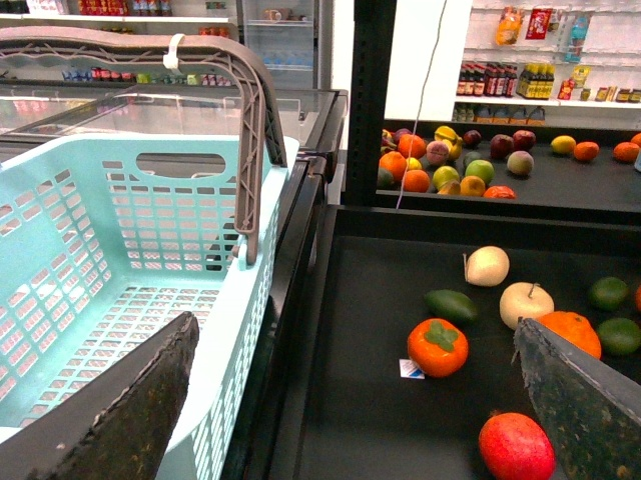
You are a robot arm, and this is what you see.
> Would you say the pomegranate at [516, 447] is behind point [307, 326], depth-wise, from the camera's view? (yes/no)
no
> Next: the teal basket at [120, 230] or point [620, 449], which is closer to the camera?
Point [620, 449] is closer.
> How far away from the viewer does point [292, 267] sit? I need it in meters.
Around 0.563 meters.
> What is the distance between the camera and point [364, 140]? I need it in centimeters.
Maybe 84.7 centimeters.
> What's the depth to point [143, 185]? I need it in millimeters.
About 480 millimeters.
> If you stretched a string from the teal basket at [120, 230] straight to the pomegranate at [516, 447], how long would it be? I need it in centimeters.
roughly 53.8 centimeters
